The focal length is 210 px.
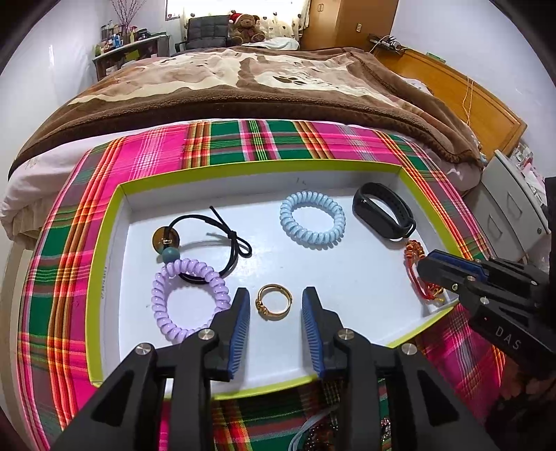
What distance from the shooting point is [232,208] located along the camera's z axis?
17.0cm

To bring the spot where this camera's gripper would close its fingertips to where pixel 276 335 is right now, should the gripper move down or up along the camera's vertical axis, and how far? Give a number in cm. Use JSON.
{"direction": "down", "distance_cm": 2.4}

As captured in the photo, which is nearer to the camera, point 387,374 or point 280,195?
point 387,374

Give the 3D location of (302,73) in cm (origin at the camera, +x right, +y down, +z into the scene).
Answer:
(12.9, -76.1, 75.8)

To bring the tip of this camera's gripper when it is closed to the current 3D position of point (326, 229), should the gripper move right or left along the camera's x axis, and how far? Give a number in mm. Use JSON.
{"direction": "right", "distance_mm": 43}

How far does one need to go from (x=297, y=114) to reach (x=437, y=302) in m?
0.39

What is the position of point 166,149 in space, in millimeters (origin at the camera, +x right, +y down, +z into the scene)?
(-126, -104, 212)

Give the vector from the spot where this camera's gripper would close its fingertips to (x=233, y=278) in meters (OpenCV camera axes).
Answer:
(-0.027, -0.009, 0.008)

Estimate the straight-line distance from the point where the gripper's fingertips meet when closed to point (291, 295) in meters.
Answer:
0.01

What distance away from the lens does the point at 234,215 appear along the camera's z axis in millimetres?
167

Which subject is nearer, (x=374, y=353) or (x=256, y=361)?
(x=374, y=353)

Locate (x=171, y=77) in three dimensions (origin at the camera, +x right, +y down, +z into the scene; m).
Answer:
(-0.375, -0.590, 0.546)

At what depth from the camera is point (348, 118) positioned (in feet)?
1.27

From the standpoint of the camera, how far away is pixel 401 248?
6.73 inches

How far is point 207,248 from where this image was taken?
0.15 m

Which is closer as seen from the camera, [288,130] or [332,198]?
[332,198]

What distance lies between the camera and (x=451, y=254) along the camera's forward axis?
0.13m

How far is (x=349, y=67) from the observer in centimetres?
100.8

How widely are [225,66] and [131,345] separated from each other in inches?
39.64

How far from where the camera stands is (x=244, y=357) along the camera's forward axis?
11.1 cm

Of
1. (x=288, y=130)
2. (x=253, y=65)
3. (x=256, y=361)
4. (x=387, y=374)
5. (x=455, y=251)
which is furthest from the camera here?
(x=253, y=65)

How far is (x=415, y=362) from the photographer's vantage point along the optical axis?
57mm

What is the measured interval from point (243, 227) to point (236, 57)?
1.24 metres

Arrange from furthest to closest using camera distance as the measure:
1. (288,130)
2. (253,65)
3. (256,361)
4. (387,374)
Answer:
(253,65) > (288,130) > (256,361) > (387,374)

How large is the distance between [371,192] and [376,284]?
0.330ft

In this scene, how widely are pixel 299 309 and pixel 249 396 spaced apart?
0.07m

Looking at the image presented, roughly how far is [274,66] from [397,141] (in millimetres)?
851
